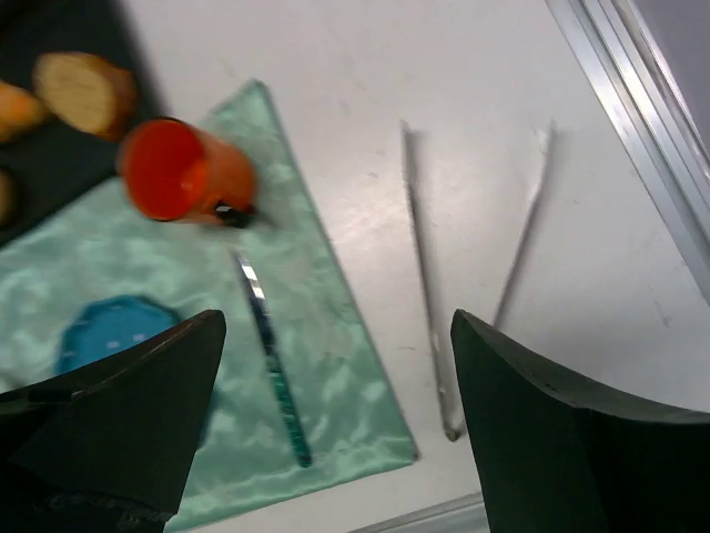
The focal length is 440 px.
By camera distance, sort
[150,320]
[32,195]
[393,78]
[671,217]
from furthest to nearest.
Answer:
[32,195]
[150,320]
[393,78]
[671,217]

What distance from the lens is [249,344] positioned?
439mm

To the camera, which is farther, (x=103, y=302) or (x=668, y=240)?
(x=103, y=302)

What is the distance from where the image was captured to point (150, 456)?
9.8 centimetres

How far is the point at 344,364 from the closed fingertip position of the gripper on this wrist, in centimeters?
27.2

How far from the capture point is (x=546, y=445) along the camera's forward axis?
0.078 meters

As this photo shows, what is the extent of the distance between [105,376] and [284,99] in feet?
1.257

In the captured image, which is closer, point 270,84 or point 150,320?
point 270,84

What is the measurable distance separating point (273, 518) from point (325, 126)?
1.303 feet

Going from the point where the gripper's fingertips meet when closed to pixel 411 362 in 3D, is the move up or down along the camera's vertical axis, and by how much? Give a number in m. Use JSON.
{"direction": "down", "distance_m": 0.065}

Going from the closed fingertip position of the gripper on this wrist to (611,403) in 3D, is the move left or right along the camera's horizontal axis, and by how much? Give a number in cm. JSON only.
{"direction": "right", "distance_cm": 5.0}

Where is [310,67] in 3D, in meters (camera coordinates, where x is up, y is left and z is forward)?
(0.196, 0.043, 0.412)

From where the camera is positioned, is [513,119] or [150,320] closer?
[513,119]

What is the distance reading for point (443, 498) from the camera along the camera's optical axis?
395 mm

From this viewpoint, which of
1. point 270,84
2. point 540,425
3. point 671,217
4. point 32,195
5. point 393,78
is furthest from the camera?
point 32,195

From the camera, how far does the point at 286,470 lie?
17.08 inches

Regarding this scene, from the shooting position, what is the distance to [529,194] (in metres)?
0.363

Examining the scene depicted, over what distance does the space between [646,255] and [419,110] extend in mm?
222

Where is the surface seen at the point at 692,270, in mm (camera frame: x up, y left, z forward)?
(2, -262, 333)

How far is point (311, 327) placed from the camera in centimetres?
42.0

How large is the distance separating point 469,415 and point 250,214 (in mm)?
336

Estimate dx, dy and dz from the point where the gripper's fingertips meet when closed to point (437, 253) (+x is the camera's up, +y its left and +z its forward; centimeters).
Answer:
(3.4, -7.9, 23.6)

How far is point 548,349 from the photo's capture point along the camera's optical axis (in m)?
0.364

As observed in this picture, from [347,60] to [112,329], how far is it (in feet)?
1.235

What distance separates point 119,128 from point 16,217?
18.7cm

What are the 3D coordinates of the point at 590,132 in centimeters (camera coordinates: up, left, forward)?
(11.4, -19.0, 34.8)

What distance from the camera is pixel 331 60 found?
1.331 feet
